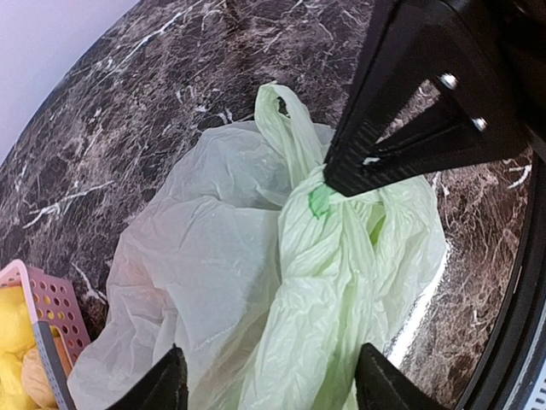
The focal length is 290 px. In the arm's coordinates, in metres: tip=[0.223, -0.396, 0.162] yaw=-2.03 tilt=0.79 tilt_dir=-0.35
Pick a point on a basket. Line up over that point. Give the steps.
Basket: pixel (49, 296)
Spot straight below the gripper: (272, 361)
Gap right in the picture ≈ -0.224 m
Gap up in the picture ≈ 0.018 m
Picture right, in the arm's axes = (cos(yaw), sin(yaw)) = (cos(-2.03), sin(-2.03)) = (-0.443, -0.896)
Picture up, in the arm's axes = (-sin(yaw), cos(yaw)) = (0.896, -0.443)
Move = gap right × picture right + gap up × picture up = -0.224 × (-0.443, -0.896) + 0.018 × (0.896, -0.443) = (0.115, 0.193) m
Goal = tip + move = (0.223, -0.396) + (0.115, 0.193) = (0.338, -0.203) m
Length of the move = √(0.115² + 0.193²) = 0.225 m
Lined up already (within 0.02 m)? 0.225 ≥ 0.02, so no
